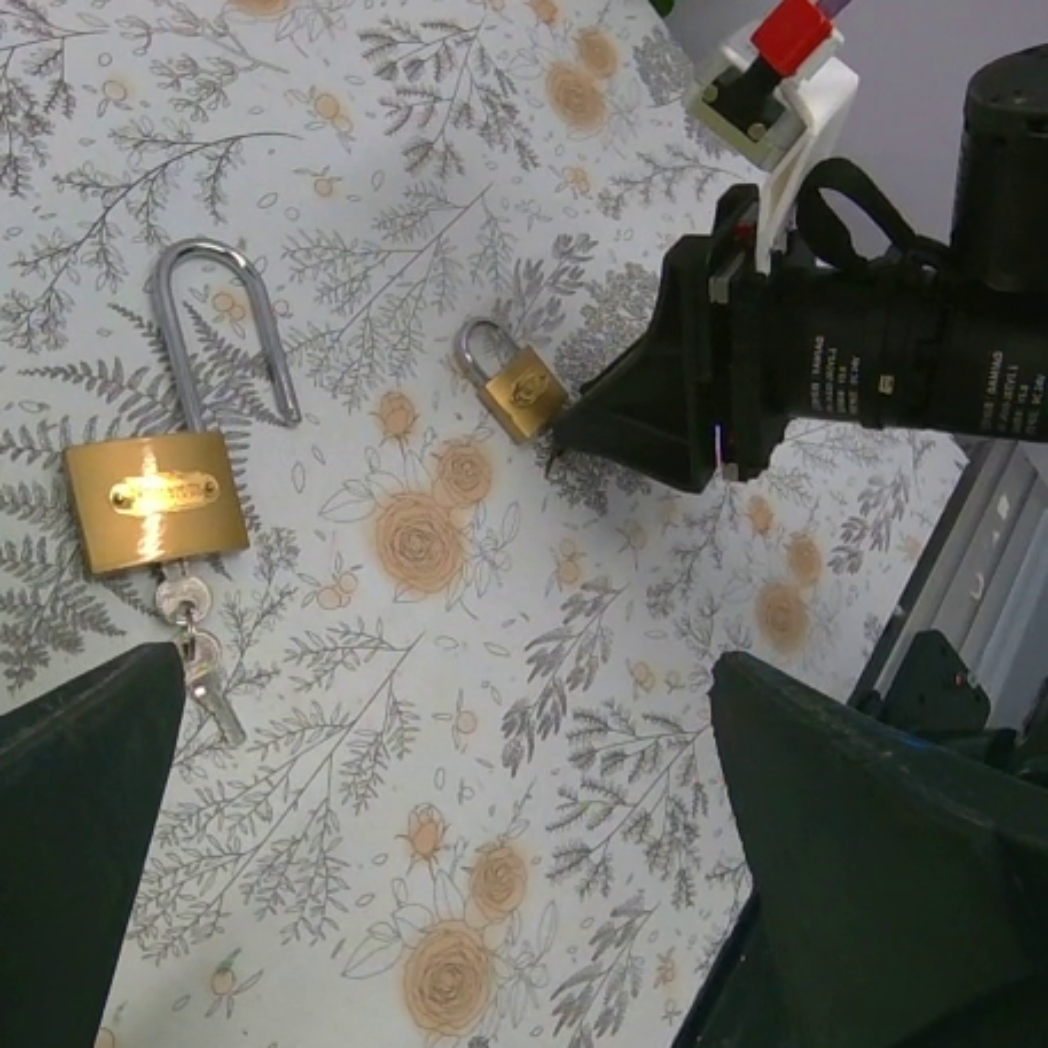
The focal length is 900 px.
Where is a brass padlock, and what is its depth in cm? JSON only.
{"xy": [524, 395], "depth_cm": 40.8}
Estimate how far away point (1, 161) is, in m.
0.325
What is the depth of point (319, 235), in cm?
38.7
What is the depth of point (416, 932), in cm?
34.1
